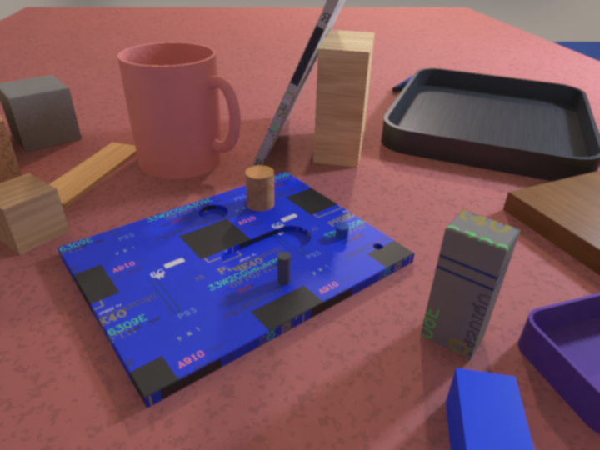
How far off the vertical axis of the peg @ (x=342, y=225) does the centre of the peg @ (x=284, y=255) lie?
7 cm

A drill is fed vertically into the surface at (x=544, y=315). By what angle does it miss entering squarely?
90 deg

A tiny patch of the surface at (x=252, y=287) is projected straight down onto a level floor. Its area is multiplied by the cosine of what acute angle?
0 deg

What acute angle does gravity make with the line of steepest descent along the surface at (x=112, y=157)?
90 deg

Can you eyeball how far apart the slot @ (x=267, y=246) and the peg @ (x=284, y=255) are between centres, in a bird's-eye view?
4 cm

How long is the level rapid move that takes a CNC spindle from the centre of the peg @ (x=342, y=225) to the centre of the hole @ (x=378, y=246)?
3 cm

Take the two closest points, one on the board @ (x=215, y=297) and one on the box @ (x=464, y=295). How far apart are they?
4 cm

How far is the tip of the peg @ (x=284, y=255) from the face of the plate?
2 cm

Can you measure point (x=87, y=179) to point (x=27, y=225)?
10 cm

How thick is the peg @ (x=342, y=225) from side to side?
1 cm

